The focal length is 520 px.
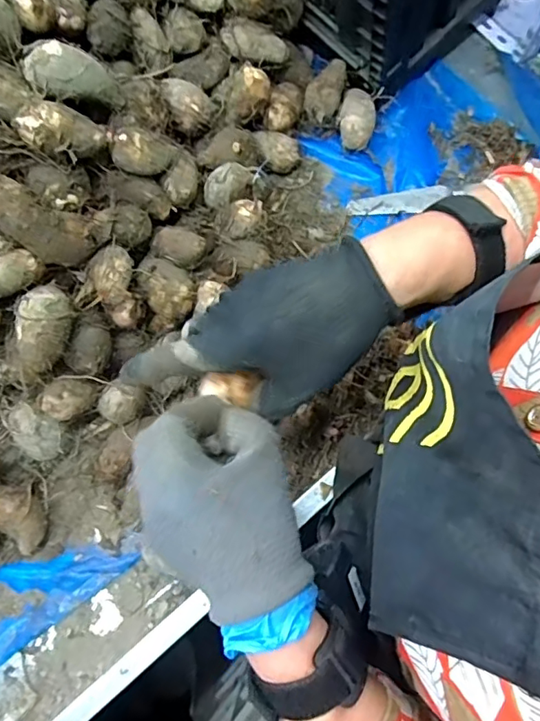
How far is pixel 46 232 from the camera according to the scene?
0.40 metres

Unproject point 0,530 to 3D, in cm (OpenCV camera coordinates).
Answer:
(-24.0, 15.1, 46.4)

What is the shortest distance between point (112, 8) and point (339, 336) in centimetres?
42.7

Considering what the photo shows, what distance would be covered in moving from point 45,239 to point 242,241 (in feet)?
0.60

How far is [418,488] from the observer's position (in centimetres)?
25.6

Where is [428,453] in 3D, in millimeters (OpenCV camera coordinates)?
(80, 47, 265)

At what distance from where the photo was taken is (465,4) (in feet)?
1.88

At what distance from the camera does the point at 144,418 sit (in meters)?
0.48

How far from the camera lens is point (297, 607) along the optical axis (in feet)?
0.85

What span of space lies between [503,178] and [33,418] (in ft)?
1.34

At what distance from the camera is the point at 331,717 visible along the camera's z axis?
260 millimetres

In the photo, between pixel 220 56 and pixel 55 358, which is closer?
pixel 55 358

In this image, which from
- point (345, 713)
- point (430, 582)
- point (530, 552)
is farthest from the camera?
point (345, 713)

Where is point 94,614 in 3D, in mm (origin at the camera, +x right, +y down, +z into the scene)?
(-158, 228, 469)

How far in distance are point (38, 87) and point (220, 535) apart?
0.39m

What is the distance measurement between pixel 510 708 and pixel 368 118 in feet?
1.74

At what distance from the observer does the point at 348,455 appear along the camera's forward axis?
1.317ft

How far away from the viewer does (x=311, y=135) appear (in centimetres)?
58.3

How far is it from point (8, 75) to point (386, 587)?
46.1 cm

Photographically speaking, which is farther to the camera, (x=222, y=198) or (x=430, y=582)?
(x=222, y=198)

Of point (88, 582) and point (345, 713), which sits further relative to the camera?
point (88, 582)

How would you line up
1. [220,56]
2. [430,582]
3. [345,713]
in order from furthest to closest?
[220,56] > [345,713] > [430,582]

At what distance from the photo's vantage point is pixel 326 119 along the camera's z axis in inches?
22.69
